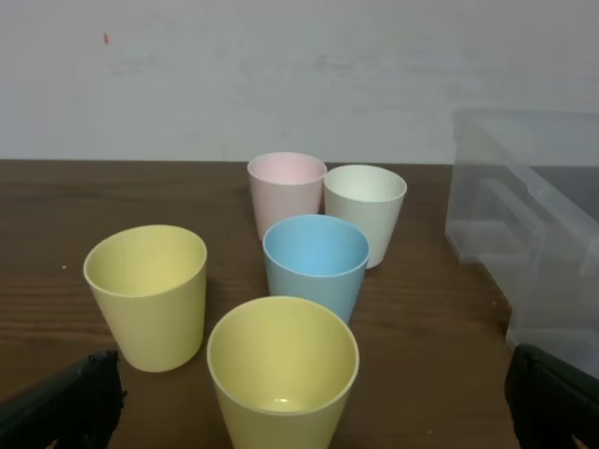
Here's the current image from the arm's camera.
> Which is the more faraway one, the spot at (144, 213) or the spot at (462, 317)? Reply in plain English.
Of the two, the spot at (144, 213) and the spot at (462, 317), the farther is the spot at (144, 213).
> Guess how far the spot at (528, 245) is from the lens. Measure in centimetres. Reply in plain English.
Measured from the camera, the spot at (528, 245) is 28.7 cm away.
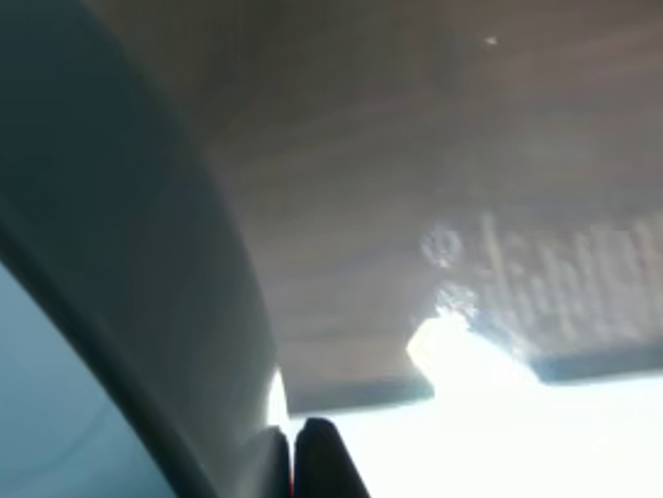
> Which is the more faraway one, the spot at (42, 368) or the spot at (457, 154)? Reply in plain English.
Of the two, the spot at (42, 368) and the spot at (457, 154), the farther is the spot at (457, 154).
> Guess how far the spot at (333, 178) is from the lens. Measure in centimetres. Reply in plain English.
Measured from the camera, the spot at (333, 178) is 19.3 cm away.
